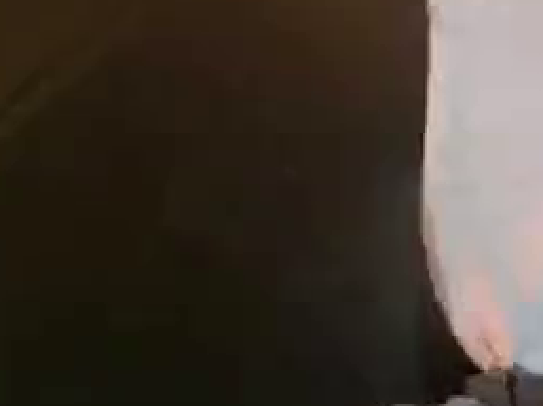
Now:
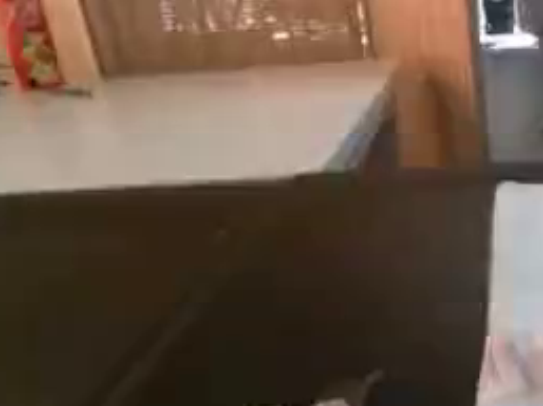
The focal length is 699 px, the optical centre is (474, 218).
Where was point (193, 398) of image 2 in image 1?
[144, 80]
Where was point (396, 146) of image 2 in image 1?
out of view
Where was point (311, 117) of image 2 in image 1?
out of view
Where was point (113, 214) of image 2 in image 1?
out of view
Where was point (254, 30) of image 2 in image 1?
out of view
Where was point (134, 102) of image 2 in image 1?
out of view
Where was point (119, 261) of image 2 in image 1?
out of view
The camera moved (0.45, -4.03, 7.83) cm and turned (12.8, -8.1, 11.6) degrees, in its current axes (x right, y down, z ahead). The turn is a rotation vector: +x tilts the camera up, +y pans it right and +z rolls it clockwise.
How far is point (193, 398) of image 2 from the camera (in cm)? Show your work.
Same point in image 1: (144, 80)
Lens distortion: small
With the camera's turn undone = (144, 80) rotated by (-12.8, 8.1, -11.6) degrees = (256, 295)
Disparity in y = 295 - 398 = -103 px
Pixels from centre = 295 - 218 = 77 px
Depth = (focal length * move down - pixels from centre * move ahead) / disparity = (699 * (-4.03) - 77 * 7.83) / (-103) = (-2816.97 - 602.91) / (-103) = -3419.88 / (-103) = 33.2 cm
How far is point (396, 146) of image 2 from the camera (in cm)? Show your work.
Same point in image 1: out of view, so can't triangulate
Depth ~ 117.3 cm
